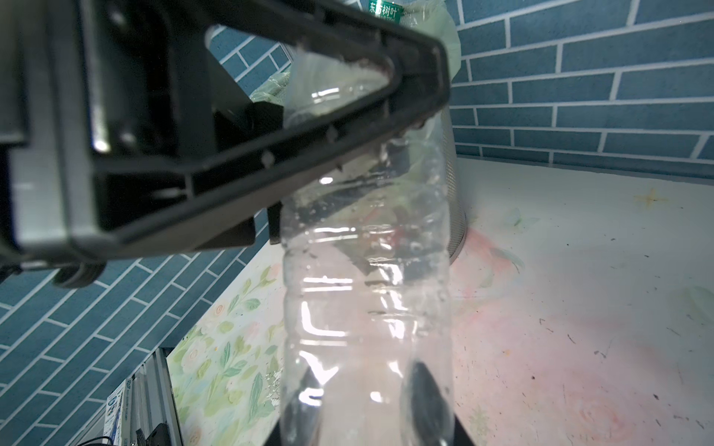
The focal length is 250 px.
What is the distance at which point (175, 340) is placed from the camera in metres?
0.647

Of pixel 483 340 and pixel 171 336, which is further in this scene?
pixel 171 336

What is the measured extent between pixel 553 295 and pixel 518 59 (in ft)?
1.033

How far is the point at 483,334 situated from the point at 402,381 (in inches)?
12.35

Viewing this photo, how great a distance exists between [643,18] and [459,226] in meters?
0.278

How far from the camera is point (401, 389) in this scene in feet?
0.208

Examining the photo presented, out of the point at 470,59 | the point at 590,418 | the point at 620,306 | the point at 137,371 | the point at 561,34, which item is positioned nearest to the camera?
the point at 590,418

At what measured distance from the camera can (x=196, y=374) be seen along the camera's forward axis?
0.515 metres

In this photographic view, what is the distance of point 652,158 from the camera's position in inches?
13.90

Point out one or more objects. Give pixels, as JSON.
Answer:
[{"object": "bottle", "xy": [367, 289]}]

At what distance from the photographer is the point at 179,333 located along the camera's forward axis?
2.132 feet

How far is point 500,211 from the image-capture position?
41.8 centimetres

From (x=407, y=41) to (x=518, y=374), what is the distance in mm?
344

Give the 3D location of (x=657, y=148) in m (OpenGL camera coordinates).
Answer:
(0.398, 0.110, -0.340)

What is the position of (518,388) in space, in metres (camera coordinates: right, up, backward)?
(0.174, -0.162, -0.281)

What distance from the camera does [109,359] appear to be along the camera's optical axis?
22.26 inches

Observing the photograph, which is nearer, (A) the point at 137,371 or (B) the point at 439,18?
(B) the point at 439,18

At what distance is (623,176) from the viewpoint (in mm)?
362
